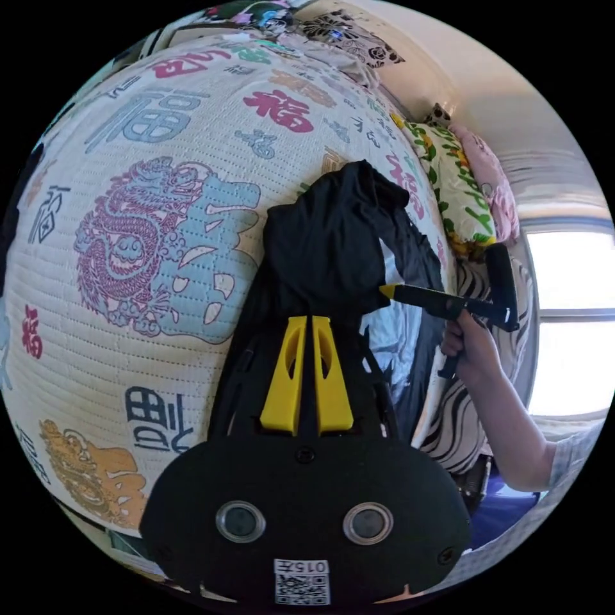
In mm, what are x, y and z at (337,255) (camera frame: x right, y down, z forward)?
(34, -70, 209)

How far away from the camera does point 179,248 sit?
0.12 metres

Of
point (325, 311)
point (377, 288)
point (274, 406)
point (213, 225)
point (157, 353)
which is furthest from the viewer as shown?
point (377, 288)

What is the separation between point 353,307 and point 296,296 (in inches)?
3.29

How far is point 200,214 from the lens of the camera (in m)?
0.13

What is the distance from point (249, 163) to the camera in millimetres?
157

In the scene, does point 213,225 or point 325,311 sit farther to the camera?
point 325,311

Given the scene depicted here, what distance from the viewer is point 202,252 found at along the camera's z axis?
5.33 inches

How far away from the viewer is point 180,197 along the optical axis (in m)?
0.12

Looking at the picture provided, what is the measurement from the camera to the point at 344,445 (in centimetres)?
4.8

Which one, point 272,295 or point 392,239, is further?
point 392,239

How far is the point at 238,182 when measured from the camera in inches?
5.95

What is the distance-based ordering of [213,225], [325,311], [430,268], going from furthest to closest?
[430,268], [325,311], [213,225]

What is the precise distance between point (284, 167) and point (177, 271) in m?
0.18

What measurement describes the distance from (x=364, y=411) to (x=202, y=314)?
0.453ft

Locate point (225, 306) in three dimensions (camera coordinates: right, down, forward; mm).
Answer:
(-73, -6, 148)

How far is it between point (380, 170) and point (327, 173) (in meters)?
0.20

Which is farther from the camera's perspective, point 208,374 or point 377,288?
point 377,288

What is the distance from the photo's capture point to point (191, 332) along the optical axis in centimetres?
13.0

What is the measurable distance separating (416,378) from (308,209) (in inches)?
16.40

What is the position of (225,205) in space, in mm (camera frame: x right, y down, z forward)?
(-81, -104, 145)

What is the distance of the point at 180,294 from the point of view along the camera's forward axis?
0.12m

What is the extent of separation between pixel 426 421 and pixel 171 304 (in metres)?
0.75
